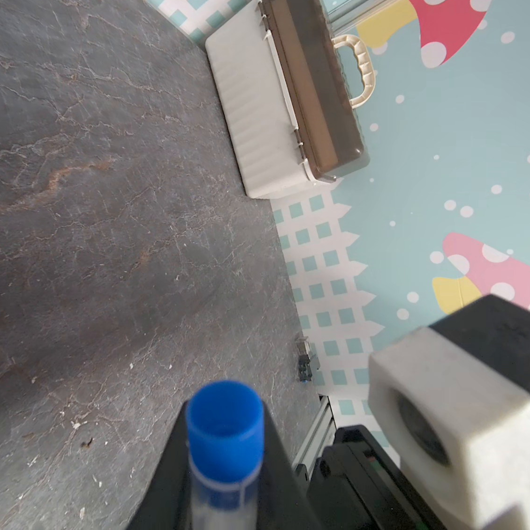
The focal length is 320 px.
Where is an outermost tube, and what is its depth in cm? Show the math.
Location: (223, 413)
Edges: (187, 431), (263, 431)
Size in the image = 263 - 187 = 76 px
Real size: about 1.6 cm
Distance = focal length * real size / size in the image = 320 * 1.6 / 76 = 6.7 cm
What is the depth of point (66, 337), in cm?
24.8
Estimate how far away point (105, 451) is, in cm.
25.1
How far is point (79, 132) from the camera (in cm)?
30.9
